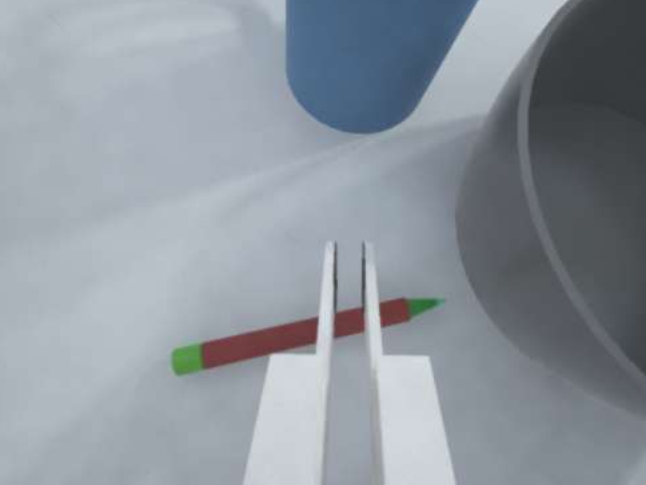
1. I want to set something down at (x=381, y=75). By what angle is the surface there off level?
90°.
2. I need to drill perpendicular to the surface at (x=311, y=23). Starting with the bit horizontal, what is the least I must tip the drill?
0°.
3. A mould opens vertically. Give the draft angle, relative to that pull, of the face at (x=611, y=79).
14°.
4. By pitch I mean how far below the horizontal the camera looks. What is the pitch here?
76°.
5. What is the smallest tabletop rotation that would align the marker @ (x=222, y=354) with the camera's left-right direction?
12°.
